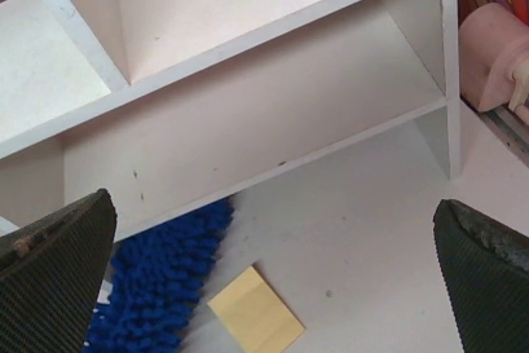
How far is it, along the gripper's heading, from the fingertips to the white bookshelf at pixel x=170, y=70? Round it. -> approximately 13 cm
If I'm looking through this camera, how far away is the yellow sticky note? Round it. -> approximately 45 cm
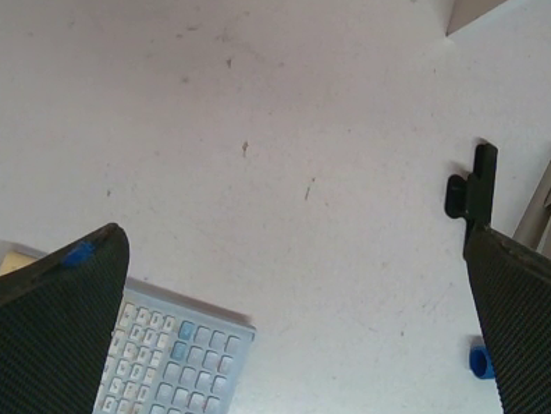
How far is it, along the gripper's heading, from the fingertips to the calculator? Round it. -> approximately 5 cm
